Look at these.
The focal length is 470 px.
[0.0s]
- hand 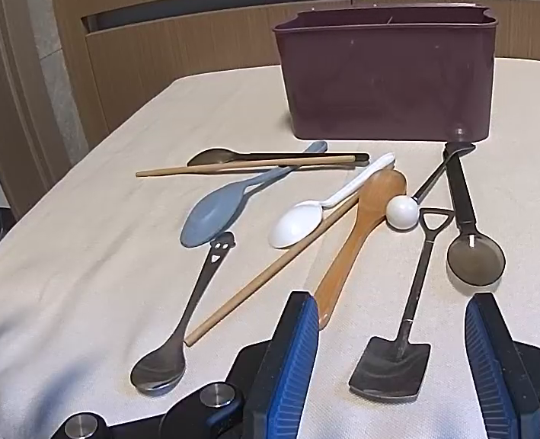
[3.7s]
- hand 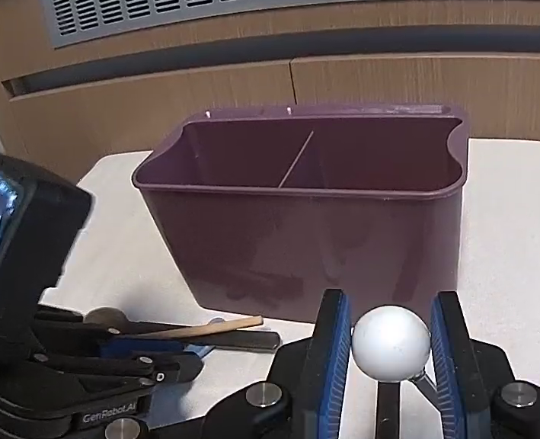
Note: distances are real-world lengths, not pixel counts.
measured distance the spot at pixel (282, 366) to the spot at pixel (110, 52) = 0.485 metres
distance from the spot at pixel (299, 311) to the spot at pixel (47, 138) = 0.498 metres
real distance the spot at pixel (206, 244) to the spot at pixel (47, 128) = 0.448 metres
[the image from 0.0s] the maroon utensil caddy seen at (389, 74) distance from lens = 0.359 metres
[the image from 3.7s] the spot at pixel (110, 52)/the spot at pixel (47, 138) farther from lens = the spot at pixel (47, 138)
